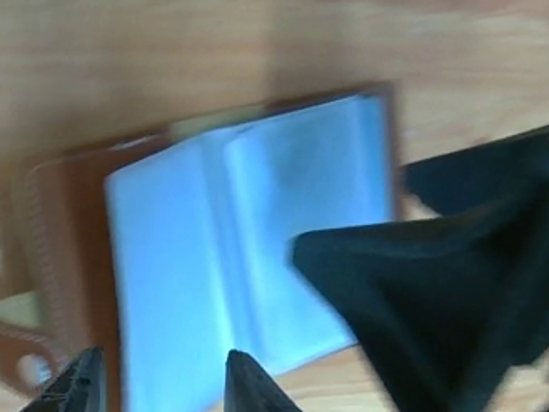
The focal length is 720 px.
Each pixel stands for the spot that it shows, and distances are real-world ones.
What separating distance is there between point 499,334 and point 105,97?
0.472 feet

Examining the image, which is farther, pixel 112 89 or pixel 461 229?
pixel 112 89

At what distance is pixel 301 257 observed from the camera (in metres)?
0.230

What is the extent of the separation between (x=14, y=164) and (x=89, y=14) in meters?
0.054

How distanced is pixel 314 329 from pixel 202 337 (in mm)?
48

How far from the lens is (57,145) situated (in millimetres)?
229

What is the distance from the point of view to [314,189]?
0.892ft

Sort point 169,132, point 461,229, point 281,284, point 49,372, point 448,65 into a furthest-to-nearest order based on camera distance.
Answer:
point 448,65
point 281,284
point 169,132
point 49,372
point 461,229

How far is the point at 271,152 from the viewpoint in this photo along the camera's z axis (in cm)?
25.9

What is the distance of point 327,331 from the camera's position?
281 millimetres

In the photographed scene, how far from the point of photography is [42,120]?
8.87 inches

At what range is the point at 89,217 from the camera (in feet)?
0.714

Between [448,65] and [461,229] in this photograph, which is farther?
[448,65]

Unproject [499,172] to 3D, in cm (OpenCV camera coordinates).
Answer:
(6.8, -1.0, 23.7)

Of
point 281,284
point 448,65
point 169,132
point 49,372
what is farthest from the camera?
point 448,65

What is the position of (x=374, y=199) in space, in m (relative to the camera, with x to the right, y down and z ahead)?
(0.037, -0.002, 0.288)

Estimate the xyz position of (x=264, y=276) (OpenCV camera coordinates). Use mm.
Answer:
(-4, 26, 264)

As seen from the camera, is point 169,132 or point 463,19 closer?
point 169,132

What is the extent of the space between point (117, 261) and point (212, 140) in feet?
0.178

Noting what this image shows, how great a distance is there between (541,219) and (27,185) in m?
0.148

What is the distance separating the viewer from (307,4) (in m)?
0.275

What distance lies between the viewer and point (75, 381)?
114 mm

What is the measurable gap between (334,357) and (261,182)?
90 millimetres
